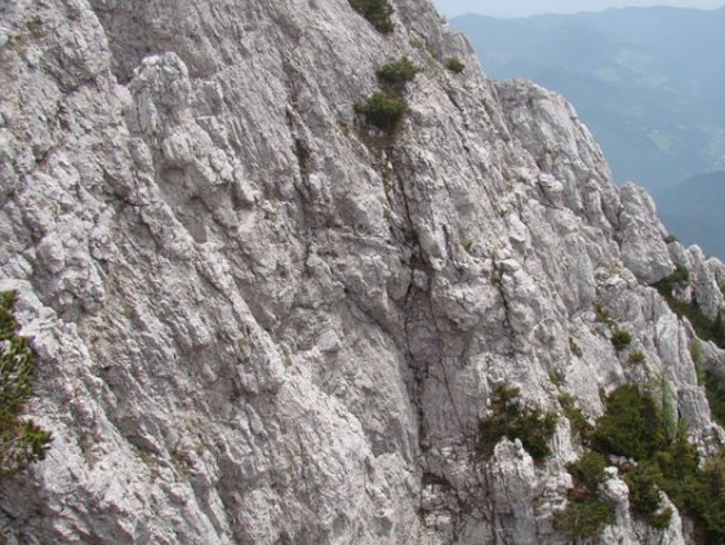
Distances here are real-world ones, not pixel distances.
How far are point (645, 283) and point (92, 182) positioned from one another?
1871 inches

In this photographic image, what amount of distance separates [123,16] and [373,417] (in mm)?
22369

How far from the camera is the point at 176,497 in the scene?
2622 cm

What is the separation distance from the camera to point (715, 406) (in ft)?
191

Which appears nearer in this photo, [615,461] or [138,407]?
[138,407]

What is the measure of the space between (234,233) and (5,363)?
12298mm

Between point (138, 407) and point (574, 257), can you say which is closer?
point (138, 407)

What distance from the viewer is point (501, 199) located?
155ft

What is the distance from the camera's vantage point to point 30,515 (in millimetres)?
22442

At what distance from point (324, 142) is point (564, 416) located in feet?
62.2

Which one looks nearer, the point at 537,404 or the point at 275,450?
the point at 275,450

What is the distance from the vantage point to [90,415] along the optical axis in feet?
81.0

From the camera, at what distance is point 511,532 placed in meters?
35.2

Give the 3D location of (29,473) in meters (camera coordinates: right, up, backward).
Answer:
(-9.58, -5.83, -22.43)

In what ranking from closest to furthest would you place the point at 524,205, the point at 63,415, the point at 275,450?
the point at 63,415 < the point at 275,450 < the point at 524,205

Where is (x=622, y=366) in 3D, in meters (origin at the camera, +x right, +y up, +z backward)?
(16.94, -6.08, -47.74)

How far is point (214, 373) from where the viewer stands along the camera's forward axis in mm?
29325

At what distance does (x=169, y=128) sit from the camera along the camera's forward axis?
3239 centimetres

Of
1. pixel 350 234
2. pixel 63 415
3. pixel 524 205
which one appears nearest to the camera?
pixel 63 415

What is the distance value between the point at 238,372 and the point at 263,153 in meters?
11.7

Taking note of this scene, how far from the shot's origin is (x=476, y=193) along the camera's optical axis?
43.7 m

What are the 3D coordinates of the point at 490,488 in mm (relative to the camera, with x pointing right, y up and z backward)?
(6220, -10464, -35660)

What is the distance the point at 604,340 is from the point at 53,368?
34.8 m
